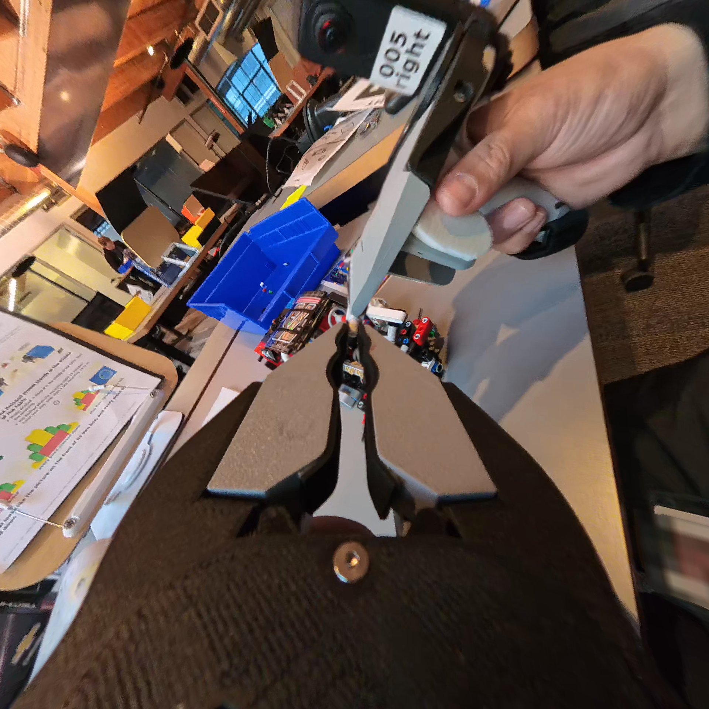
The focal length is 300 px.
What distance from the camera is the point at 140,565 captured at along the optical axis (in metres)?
0.053

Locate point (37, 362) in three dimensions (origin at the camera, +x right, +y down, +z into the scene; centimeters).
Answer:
(-49.7, 1.2, 46.6)

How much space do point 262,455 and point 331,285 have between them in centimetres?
41.4

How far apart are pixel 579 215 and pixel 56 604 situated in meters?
0.647

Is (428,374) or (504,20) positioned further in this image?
(504,20)

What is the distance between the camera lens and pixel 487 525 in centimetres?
5.8

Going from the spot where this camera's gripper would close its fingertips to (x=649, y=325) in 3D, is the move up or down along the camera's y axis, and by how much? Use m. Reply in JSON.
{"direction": "up", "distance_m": 0.058}

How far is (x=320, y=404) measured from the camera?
0.087m

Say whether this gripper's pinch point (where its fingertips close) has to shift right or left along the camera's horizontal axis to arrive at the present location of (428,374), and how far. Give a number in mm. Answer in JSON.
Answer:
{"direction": "right", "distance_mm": 25}

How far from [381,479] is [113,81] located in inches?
304.29

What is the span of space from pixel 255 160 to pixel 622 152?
3.324ft

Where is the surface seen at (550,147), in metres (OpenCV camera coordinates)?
(0.093, -0.098, 0.140)

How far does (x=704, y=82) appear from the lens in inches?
5.14

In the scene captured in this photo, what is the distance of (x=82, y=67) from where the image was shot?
3.730 meters

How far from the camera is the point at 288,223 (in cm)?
54.0

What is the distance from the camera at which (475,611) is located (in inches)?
1.75

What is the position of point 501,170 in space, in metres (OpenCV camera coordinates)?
(0.065, -0.081, 0.131)

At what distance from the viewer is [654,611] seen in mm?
199

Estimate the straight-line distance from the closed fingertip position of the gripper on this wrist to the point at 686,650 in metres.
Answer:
0.286

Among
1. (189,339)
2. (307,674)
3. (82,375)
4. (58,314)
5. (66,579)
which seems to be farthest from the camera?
(58,314)

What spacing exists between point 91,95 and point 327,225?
598.2cm

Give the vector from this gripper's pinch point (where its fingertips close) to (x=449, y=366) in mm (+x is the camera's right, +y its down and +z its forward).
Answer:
(77, 24, 88)

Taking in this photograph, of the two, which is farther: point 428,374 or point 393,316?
point 393,316

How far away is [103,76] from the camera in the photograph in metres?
3.837

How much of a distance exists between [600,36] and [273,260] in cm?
76.6

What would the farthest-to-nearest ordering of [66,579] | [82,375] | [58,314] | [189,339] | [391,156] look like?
[58,314], [189,339], [82,375], [66,579], [391,156]

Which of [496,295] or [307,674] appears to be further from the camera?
[496,295]
